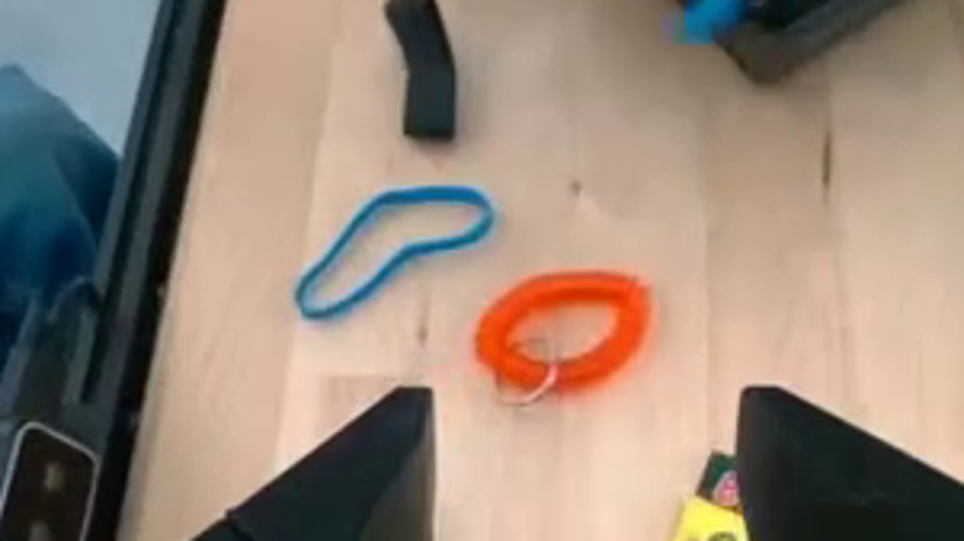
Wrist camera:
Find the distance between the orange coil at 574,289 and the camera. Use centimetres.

~35.2 centimetres.

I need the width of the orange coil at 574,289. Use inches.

~2.2 inches.

